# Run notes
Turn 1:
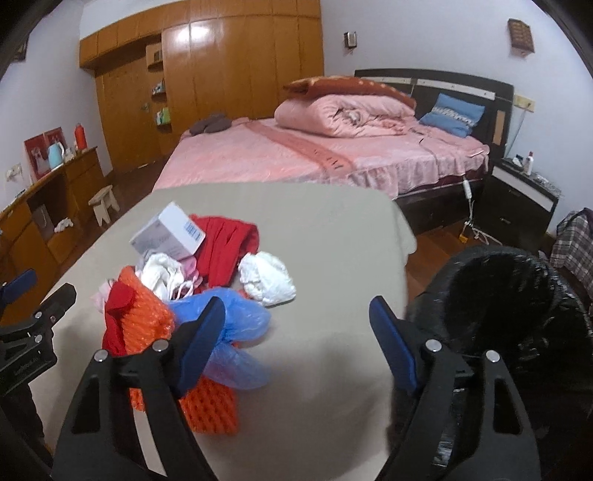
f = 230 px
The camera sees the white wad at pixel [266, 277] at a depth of 19.9 cm.
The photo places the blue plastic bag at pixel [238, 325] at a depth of 15.4 cm.
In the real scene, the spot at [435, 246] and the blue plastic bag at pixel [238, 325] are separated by 117.1 cm, point to point.
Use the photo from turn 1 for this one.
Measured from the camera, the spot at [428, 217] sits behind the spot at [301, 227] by 74.0 cm.
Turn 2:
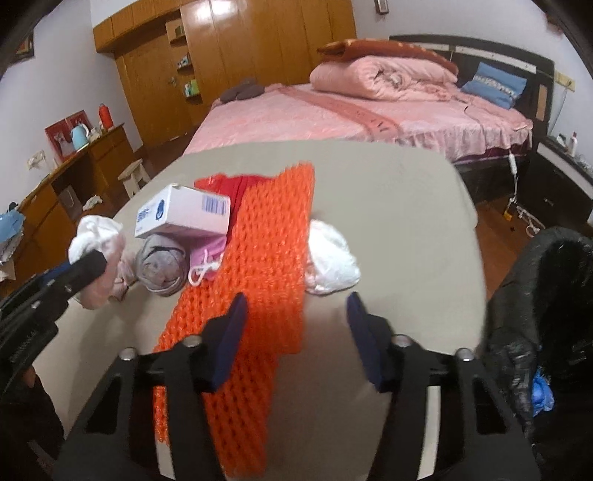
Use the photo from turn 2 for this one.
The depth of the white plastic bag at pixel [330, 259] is 14.2 cm.
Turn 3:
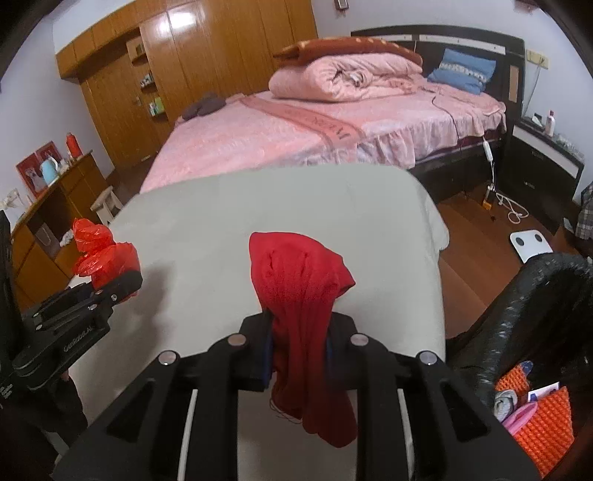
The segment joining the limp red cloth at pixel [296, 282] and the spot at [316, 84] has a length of 95.2 cm.
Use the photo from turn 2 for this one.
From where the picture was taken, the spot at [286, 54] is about 222.6 cm away.
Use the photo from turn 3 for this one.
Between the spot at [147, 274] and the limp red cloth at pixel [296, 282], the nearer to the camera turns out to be the limp red cloth at pixel [296, 282].
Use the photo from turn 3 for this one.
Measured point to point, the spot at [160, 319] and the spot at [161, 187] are 33.0 cm apart.
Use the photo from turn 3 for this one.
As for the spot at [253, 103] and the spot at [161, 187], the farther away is the spot at [253, 103].
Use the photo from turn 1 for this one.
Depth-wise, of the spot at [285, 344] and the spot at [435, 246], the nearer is the spot at [285, 344].
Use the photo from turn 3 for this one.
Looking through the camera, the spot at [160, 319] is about 18.6 cm away.
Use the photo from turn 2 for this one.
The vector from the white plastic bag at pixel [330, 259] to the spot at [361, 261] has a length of 5.1 cm.
